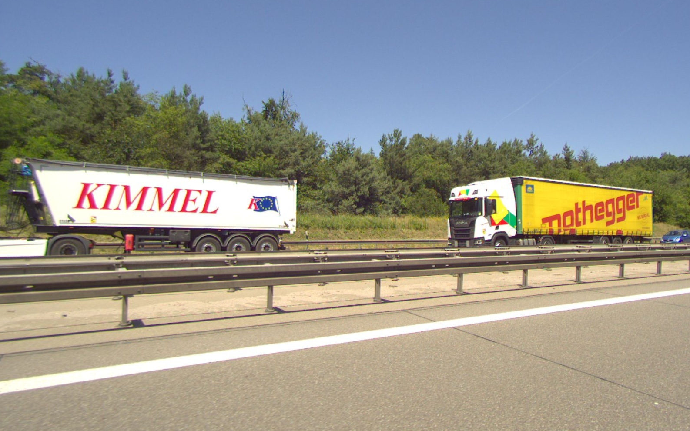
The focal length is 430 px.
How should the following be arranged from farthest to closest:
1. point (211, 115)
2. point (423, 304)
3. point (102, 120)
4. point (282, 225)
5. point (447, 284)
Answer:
point (211, 115) → point (102, 120) → point (282, 225) → point (447, 284) → point (423, 304)

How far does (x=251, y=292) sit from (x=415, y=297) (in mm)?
3073

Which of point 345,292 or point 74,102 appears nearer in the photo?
point 345,292

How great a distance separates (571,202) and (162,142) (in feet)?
94.0

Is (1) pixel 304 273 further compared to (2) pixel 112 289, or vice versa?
(1) pixel 304 273

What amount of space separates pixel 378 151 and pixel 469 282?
4774 centimetres

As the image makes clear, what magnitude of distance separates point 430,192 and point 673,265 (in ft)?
113

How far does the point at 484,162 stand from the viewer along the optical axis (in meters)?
65.3

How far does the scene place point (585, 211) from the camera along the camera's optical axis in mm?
25005

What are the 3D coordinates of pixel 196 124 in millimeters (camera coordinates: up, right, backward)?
(8518, -14464, -42084)

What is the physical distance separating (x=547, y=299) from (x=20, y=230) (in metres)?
17.1

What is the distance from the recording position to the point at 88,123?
38.2 meters

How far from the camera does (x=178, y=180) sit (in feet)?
59.3

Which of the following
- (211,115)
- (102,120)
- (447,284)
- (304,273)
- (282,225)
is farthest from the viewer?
(211,115)

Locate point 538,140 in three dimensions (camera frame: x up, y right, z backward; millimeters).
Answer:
(12639, 34154, -74718)

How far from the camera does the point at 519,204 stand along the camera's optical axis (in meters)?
22.2

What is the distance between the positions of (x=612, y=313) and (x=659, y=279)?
5350mm

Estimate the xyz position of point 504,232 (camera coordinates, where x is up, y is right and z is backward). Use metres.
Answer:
(-0.83, 8.11, -21.50)

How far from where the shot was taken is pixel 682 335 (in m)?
5.46

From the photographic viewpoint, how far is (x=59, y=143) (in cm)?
3594

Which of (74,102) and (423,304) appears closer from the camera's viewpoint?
(423,304)

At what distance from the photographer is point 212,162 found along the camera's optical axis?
4128cm

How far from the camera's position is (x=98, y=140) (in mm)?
34083
